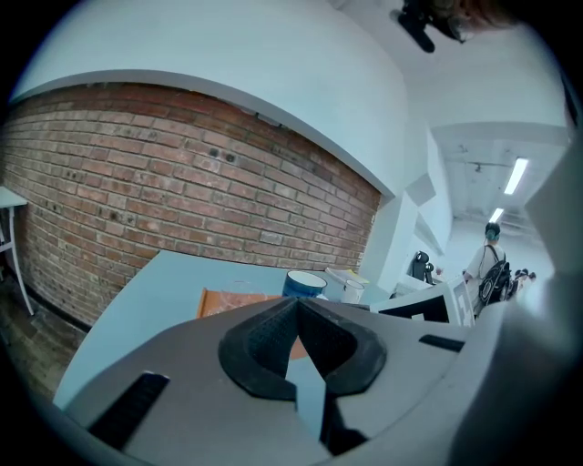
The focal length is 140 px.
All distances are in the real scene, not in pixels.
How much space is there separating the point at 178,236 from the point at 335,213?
0.81 meters

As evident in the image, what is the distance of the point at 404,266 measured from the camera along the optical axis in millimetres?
1551

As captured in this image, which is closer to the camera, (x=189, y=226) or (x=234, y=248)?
(x=189, y=226)

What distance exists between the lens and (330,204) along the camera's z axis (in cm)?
77.3

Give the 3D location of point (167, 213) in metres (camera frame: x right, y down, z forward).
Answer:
(-0.506, -0.072, 0.433)

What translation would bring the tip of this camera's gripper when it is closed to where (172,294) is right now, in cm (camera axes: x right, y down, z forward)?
(-32.2, 11.0, 15.9)

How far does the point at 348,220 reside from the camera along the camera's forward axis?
866mm

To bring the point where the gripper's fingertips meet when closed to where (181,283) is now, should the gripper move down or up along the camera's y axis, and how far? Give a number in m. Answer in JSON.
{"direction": "down", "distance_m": 0.100}

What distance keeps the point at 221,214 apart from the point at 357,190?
820 mm

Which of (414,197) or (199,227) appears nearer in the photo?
(199,227)

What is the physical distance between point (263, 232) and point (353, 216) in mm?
610

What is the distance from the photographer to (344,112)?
1.762ft

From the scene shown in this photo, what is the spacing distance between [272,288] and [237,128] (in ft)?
2.21

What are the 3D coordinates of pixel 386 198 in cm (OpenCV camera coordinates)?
(71.9, -25.4, 93.7)

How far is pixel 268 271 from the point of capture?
24.36 inches

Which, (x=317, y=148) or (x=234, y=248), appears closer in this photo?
(x=234, y=248)

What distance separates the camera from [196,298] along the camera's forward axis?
296 mm

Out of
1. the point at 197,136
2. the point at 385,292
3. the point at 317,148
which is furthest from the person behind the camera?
the point at 385,292

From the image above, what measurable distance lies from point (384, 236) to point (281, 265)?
76.9 cm

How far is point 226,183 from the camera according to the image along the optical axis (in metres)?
0.52

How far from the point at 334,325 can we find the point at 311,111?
689 millimetres

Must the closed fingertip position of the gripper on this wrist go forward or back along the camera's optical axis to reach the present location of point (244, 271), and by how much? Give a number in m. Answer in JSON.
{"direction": "forward", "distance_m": 0.439}

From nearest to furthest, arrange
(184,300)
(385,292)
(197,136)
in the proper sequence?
(184,300) → (197,136) → (385,292)

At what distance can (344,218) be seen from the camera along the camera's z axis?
0.85 metres

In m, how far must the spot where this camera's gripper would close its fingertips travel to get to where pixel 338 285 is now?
0.67

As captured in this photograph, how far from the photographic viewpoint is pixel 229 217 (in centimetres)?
55.2

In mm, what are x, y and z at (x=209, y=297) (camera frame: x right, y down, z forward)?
(-170, 133, 238)
